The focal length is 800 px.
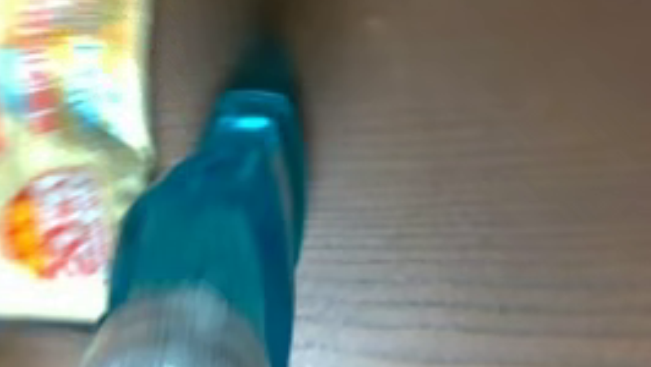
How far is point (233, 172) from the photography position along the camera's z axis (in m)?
0.171

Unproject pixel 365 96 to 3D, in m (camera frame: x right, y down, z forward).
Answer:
(0.012, -0.029, 0.276)

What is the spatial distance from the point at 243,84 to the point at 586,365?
15.5 centimetres

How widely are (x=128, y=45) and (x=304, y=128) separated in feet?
0.218

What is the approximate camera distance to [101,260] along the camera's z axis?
242mm

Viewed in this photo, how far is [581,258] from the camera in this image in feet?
0.943

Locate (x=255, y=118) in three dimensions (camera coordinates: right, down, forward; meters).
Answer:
(-0.022, -0.020, 0.244)

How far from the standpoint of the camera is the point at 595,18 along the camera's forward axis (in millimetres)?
272

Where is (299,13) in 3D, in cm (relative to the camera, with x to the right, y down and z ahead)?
(-1.0, -5.6, 27.1)

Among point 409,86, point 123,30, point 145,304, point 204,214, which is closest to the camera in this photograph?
point 145,304

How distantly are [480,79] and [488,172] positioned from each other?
31mm

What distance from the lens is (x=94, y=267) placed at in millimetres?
241

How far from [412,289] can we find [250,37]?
4.12 inches

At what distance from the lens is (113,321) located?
0.125 m

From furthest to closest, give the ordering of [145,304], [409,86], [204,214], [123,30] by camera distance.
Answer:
[409,86]
[123,30]
[204,214]
[145,304]

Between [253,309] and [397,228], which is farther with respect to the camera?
[397,228]

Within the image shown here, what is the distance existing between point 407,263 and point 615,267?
2.69 inches

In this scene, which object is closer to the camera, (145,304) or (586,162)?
(145,304)

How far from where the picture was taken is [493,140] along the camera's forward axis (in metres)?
0.279

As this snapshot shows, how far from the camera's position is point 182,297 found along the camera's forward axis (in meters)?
0.129

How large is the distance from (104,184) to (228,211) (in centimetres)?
10.9

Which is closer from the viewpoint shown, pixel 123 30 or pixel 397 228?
pixel 123 30

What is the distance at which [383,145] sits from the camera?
0.917 feet
